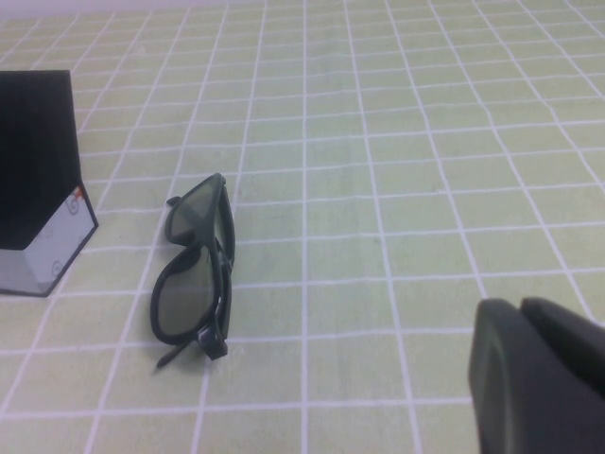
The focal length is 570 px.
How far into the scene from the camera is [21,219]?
0.338 metres

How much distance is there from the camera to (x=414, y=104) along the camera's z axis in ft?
1.615

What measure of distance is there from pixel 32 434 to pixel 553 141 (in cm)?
38.5

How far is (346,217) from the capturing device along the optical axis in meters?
0.372

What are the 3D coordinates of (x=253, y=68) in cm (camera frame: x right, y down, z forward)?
(-4.8, -17.4, 58.5)

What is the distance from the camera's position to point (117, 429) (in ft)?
0.881

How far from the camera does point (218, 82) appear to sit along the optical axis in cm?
56.5

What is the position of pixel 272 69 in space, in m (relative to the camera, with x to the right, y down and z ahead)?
(-0.028, -0.171, 0.578)

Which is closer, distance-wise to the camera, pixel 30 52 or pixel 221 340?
pixel 221 340

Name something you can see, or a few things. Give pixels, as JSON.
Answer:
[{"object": "glasses", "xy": [182, 305]}]

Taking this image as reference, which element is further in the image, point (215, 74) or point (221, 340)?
point (215, 74)

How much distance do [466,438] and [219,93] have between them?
39.8cm

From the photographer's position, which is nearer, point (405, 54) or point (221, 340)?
point (221, 340)

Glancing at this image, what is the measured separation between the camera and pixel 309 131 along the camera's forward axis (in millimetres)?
470

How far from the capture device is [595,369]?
0.287 ft

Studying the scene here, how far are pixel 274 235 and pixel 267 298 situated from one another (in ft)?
0.180

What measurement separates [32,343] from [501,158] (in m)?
0.327

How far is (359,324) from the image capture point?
30.3 cm
